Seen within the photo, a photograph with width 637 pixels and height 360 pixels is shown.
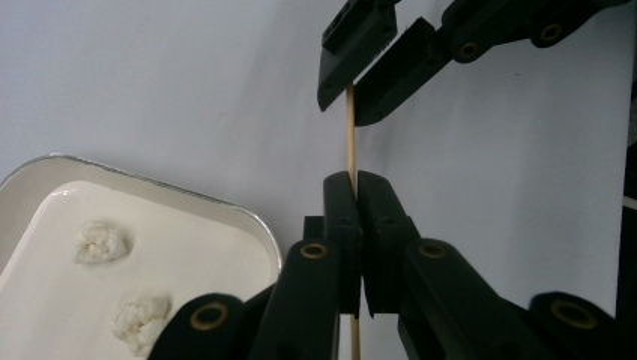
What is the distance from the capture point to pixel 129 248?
0.157 meters

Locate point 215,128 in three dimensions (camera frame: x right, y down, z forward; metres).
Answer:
(-0.055, -0.028, 0.173)

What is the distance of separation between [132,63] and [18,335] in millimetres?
151

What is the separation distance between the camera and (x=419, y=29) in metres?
0.110

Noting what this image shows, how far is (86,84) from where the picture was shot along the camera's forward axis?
19.4cm

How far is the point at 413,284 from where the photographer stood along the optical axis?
0.210ft

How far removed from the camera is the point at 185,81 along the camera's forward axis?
185 mm

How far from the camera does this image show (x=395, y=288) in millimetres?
73

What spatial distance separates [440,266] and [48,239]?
19.0cm

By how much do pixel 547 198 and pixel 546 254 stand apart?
0.024 meters

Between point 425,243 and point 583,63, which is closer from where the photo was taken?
point 425,243

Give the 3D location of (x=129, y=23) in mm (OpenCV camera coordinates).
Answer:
(-119, -99, 204)

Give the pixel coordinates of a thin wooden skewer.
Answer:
(349, 135)

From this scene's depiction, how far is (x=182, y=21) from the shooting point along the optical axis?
7.80 inches

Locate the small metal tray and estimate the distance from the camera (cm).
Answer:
[149, 185], 14.9 cm

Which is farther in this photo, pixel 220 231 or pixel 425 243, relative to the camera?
pixel 220 231

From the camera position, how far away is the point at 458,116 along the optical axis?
0.517ft

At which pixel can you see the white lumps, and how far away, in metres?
(101, 242), 0.156 metres

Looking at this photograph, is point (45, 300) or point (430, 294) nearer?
point (430, 294)

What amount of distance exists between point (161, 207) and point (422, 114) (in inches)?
5.39
